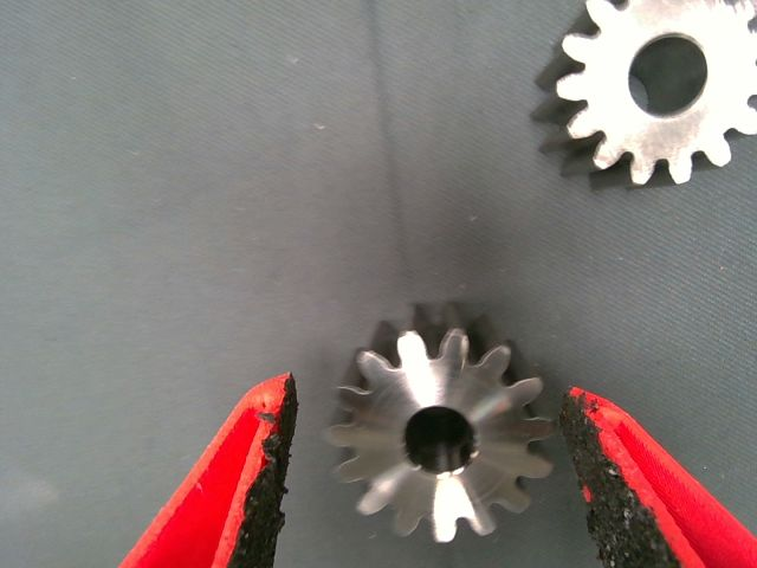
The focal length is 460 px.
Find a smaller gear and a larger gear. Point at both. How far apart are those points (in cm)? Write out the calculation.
Smaller gear: at (654, 88), depth ≈ 11.1 cm
Larger gear: at (441, 436), depth ≈ 10.9 cm
Offset across the image ≈ 9.8 cm
Depth offset = 11.1 - 10.9 = 0.2 cm
Distance = √(offset across the image² + depth offset²) = √(9.8² + 0.2²) = 9.8 cm
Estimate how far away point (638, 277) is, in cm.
12.6
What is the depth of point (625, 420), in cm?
7.9
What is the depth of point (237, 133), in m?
0.128
